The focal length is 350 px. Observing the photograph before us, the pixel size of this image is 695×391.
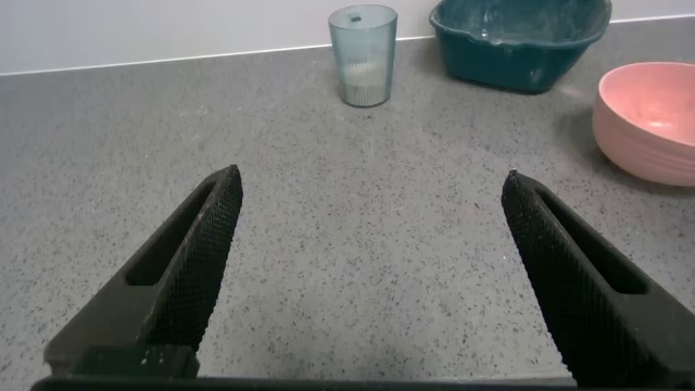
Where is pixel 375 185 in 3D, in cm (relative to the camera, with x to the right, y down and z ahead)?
(3.6, -1.0, 37.3)

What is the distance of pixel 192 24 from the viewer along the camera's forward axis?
614mm

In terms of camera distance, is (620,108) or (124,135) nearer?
(620,108)

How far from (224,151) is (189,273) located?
38.0 centimetres

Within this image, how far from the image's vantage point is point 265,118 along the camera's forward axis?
19.05 inches

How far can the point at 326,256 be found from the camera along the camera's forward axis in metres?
0.314

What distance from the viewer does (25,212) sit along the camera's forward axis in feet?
1.286

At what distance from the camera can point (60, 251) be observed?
346 mm

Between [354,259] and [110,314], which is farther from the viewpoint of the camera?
[354,259]

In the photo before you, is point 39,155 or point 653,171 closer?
point 653,171

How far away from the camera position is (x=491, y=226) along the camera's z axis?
0.321 m

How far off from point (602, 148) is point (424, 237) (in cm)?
20.3

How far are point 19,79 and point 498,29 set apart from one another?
34.03 inches

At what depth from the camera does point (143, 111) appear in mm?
528

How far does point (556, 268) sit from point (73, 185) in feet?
1.650

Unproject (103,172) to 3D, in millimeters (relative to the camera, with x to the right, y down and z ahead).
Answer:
(-294, -27, 431)

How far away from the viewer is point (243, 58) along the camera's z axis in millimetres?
634
